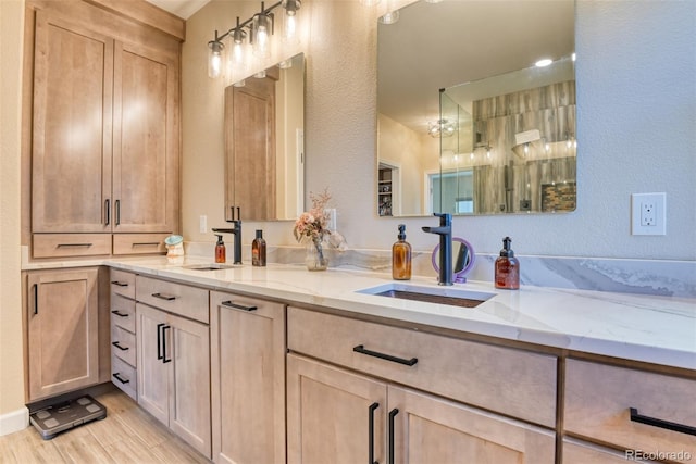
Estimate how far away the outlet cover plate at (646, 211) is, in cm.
107.5
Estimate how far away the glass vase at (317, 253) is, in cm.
172.5
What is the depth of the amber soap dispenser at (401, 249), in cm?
141.9
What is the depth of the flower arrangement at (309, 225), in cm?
171.9
